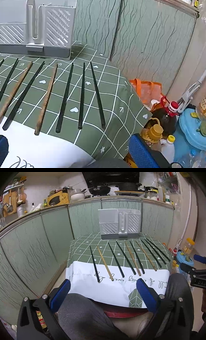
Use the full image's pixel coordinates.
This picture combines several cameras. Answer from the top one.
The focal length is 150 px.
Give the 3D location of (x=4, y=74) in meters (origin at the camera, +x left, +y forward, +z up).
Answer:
(0.246, 0.316, 0.029)

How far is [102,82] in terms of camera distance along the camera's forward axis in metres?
0.381

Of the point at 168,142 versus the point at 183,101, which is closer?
the point at 168,142

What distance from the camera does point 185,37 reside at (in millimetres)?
746

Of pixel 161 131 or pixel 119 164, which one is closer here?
pixel 119 164

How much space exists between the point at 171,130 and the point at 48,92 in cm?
57.9

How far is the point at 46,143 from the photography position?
205mm

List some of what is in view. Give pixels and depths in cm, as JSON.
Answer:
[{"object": "holder", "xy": [35, 30], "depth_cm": 37.8}]

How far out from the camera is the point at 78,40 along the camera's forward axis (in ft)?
2.833

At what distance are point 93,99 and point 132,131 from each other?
12.8 centimetres

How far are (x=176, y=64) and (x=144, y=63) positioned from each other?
213mm

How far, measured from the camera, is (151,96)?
816 mm

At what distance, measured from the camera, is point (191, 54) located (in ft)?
2.388

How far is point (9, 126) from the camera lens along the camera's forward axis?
0.209 meters

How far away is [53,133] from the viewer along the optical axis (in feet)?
0.741

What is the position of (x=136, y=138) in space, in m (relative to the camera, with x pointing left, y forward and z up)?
(-0.027, 0.107, -0.040)

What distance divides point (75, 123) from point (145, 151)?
185mm
